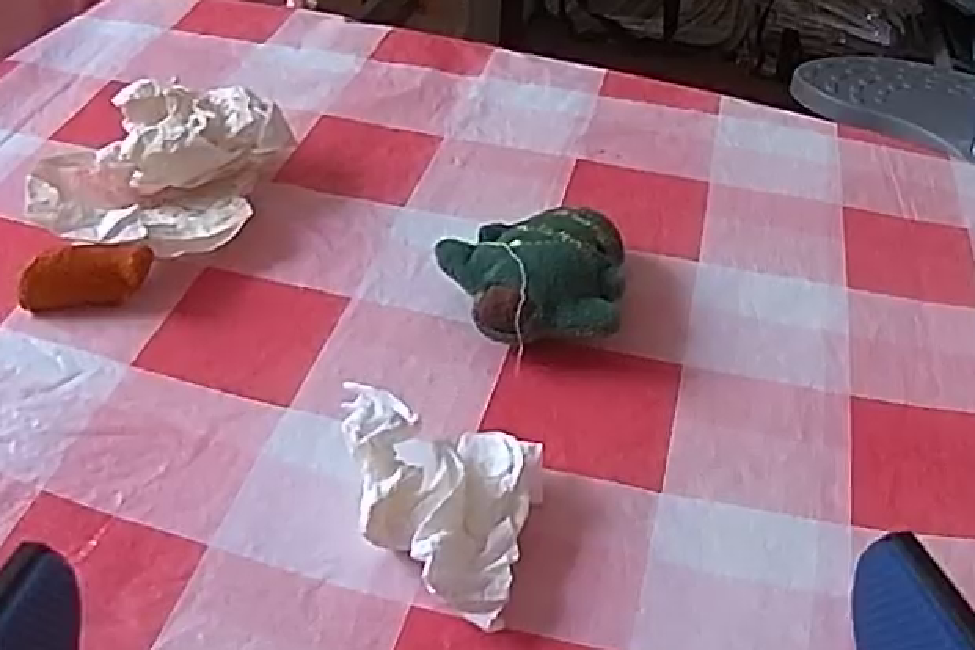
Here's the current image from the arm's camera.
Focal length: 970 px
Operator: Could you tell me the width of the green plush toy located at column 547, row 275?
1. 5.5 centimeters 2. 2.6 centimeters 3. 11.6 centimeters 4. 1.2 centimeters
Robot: 1. 5.5 centimeters
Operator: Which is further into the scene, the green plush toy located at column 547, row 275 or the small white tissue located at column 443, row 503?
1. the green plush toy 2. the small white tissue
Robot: 1. the green plush toy
